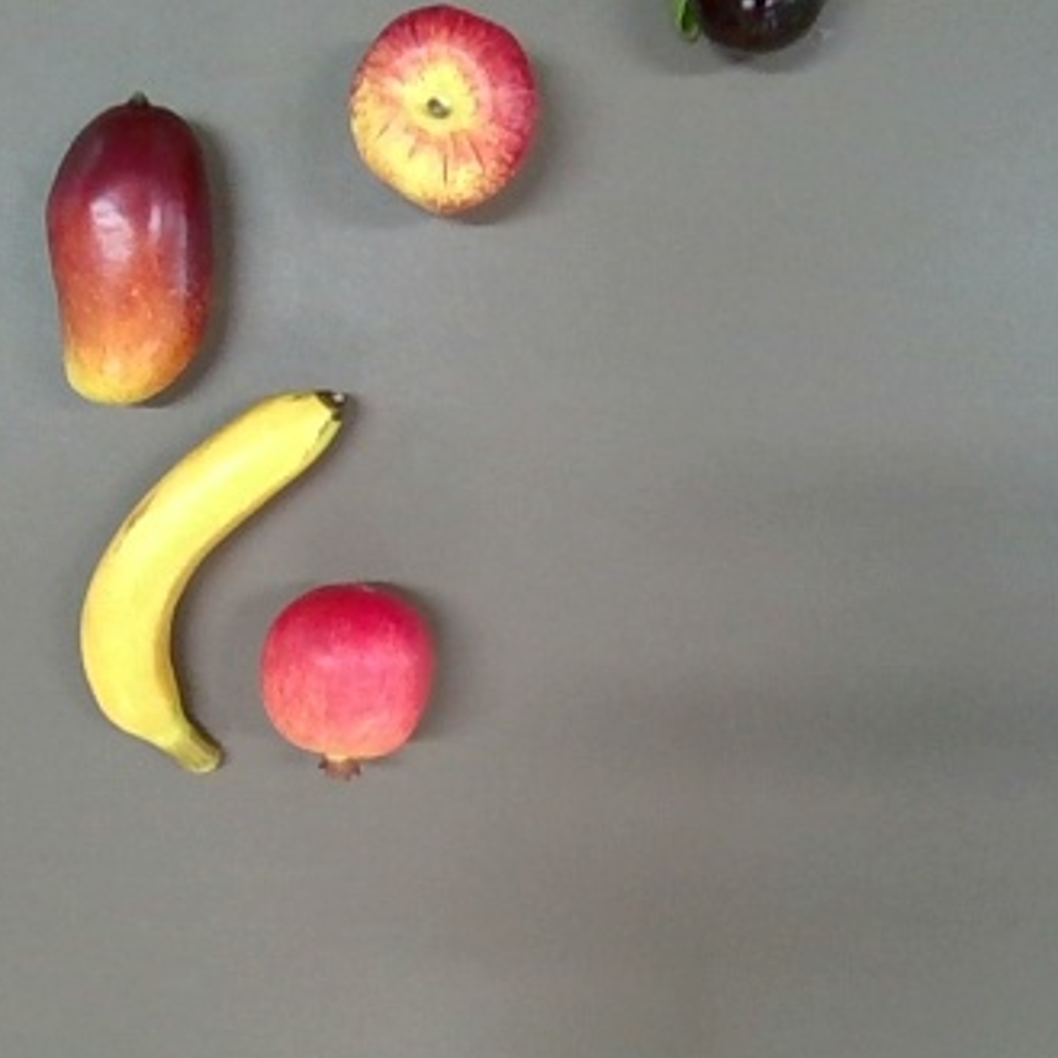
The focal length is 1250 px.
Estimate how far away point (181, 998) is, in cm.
65.0
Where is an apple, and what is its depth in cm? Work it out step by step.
Position in the image: (445, 104)
Edge pixels: (402, 190), (487, 20)
Apparent size = √((487 - 402)² + (190 - 20)²) = 190 px
True size ≈ 7.0 cm
Depth = focal length · true size / apparent size = 1250 · 7.0 / 190 = 46.1 cm
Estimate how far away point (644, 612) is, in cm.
58.5
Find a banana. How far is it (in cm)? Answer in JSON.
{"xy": [207, 493], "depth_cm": 54.4}
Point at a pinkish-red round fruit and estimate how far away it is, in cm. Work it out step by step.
Position in the image: (352, 644)
Edge pixels: (262, 680), (429, 680)
Apparent size = 429 - 262 = 167 px
True size ≈ 7.2 cm
Depth = focal length · true size / apparent size = 1250 · 7.2 / 167 = 53.9 cm
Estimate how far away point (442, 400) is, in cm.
56.5
